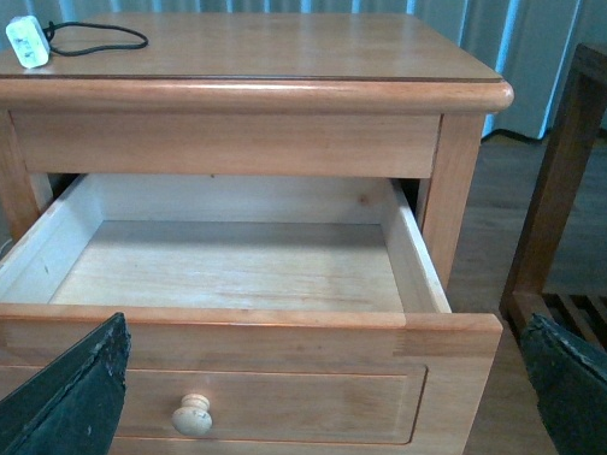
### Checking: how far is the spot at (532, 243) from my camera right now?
78.2 cm

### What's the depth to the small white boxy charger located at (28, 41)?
38.6 cm

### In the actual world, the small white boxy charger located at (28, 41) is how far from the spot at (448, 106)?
35.4 cm

